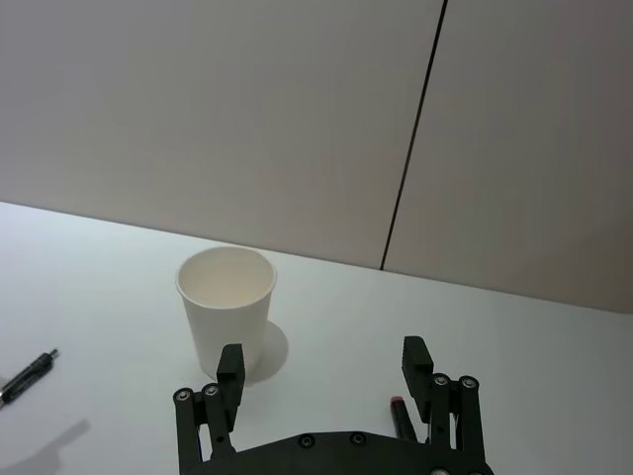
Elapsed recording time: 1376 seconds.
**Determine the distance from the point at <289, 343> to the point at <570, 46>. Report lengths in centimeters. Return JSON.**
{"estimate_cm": 41.5}

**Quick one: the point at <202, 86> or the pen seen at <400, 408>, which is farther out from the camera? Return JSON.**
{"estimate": "point at <202, 86>"}

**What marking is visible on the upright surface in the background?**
A thin, slanted black line

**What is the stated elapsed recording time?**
The stated elapsed recording time is 1376 seconds.

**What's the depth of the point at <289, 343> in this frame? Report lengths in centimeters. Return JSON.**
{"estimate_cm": 43.6}

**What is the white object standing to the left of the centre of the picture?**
The object is a white cup.

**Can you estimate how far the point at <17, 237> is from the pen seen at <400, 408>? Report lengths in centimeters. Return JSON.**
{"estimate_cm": 53.0}

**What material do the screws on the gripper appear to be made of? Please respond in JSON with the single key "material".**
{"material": "metal"}

